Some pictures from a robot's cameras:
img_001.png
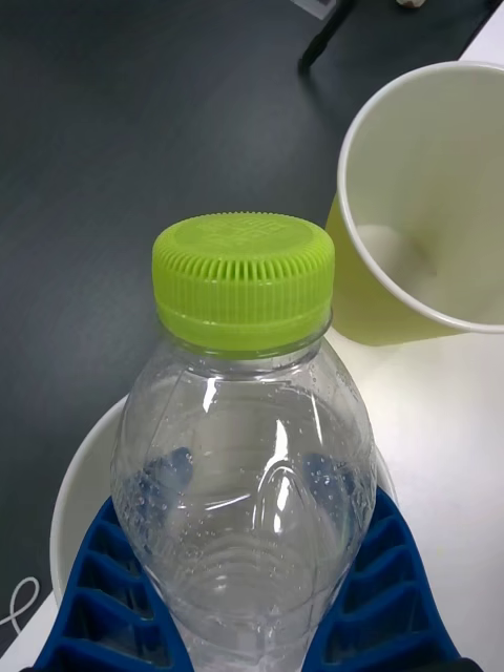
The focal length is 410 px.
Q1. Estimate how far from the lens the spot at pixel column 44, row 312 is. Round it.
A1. 121 cm.

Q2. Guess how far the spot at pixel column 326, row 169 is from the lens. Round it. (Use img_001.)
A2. Around 131 cm.

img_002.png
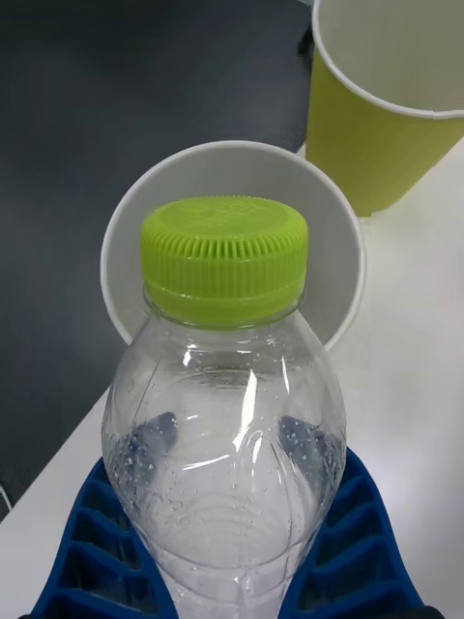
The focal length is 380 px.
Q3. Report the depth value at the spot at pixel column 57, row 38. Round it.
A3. That's 157 cm.

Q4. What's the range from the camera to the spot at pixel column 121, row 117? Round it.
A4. It's about 145 cm away.

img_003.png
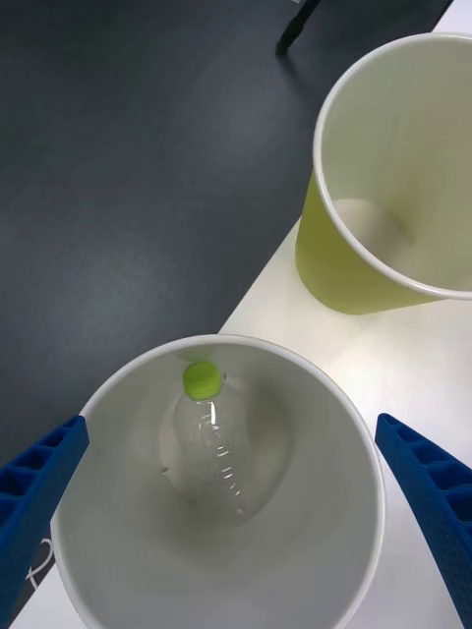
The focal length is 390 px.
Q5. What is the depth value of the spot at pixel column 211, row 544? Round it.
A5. The camera is 37 cm from the spot at pixel column 211, row 544.

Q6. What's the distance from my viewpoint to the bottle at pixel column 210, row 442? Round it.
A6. The bottle at pixel column 210, row 442 sits about 46 cm away.

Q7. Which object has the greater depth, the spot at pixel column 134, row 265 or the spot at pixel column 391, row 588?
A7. the spot at pixel column 134, row 265

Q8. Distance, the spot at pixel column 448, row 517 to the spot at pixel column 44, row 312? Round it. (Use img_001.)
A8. Around 115 cm.

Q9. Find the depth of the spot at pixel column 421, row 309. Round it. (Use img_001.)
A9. Looks like 28 cm.

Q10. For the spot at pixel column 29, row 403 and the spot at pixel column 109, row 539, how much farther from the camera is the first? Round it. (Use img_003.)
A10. 88 cm more distance.

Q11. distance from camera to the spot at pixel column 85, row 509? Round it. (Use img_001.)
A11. Estimated at 27 cm.

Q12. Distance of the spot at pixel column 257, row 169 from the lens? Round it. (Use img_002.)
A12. Maybe 34 cm.

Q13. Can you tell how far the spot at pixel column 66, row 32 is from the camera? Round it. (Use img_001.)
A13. 140 cm from the camera.

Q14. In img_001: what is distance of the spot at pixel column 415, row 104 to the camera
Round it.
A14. It's about 33 cm away.

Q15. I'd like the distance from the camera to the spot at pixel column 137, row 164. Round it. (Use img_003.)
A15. Its depth is about 129 cm.

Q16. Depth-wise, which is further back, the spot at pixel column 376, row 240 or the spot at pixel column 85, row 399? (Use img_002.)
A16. That would be the spot at pixel column 85, row 399.

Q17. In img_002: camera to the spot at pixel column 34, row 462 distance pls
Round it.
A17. 119 cm from the camera.

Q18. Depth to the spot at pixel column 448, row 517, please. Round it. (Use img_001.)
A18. 47 cm from the camera.

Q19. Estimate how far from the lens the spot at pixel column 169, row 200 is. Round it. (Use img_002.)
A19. 36 cm from the camera.

